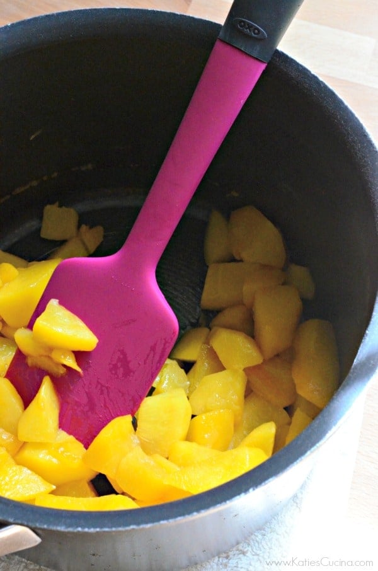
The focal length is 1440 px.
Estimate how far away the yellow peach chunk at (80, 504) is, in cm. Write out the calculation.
Opposite edges: (33, 502), (136, 503)
Actual span ≈ 3.9 cm
Span in pixels = √((136 − 33)² + (503 − 502)²) = 103 px
Depth = focal length × actual span / span in pixels = 1440 × 3.9 / 103 = 54.5 cm
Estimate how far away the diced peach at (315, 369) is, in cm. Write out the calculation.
Opposite edges: (317, 319), (317, 408)
Actual span ≈ 3.7 cm
Span in pixels = 408 − 319 = 89 px
Depth = focal length × actual span / span in pixels = 1440 × 3.7 / 89 = 59.9 cm
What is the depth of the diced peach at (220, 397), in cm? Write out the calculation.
Opposite edges: (189, 397), (244, 397)
Actual span ≈ 2.3 cm
Span in pixels = 244 − 189 = 55 px
Depth = focal length × actual span / span in pixels = 1440 × 2.3 / 55 = 60.2 cm
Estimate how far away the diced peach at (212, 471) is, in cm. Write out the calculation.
Opposite edges: (171, 450), (266, 459)
Actual span ≈ 3.7 cm
Span in pixels = √((266 − 171)² + (459 − 450)²) = 95 px
Depth = focal length × actual span / span in pixels = 1440 × 3.7 / 95 = 56.1 cm
